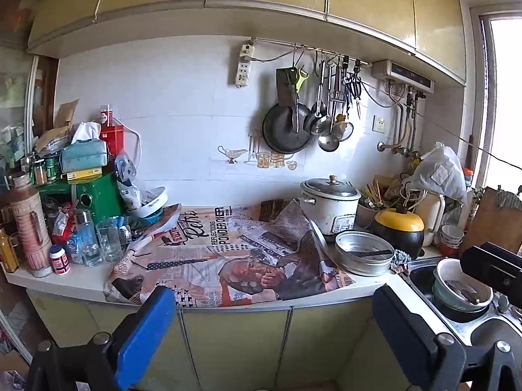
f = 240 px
In terms of width, is the rice cooker smaller than 300 mm? Reply YES or NO.
=> YES
Which 3D move takes the yellow-lidded pot at x=399, y=227 to the rice cooker at x=329, y=208, stated as camera left/right, up/down and forward/back distances? Report lengths in mm.
=> 280 left / 72 up / 24 forward
